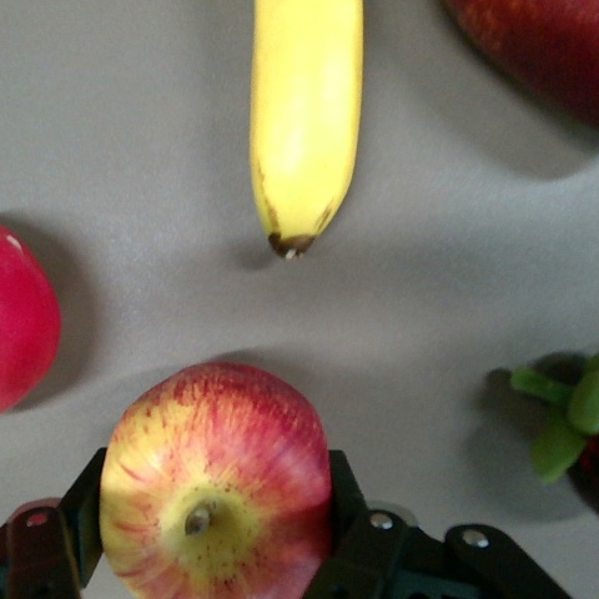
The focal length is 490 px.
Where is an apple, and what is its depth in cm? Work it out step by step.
Location: (215, 481)
Opposite edges: (101, 480), (330, 480)
Span in pixels = 330 - 101 = 229 px
Physical span ≈ 6.1 cm
Depth = focal length * physical span / span in pixels = 490 * 6.1 / 229 = 13.1 cm
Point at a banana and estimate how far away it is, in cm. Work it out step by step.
Location: (306, 84)
Opposite edges: (249, 126), (357, 130)
Span in pixels = sqrt((357 - 249)^2 + (130 - 126)^2) = 108 px
Physical span ≈ 3.4 cm
Depth = focal length * physical span / span in pixels = 490 * 3.4 / 108 = 15.4 cm
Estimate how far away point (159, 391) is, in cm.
13.8
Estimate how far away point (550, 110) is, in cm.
17.8
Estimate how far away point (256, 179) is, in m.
0.159
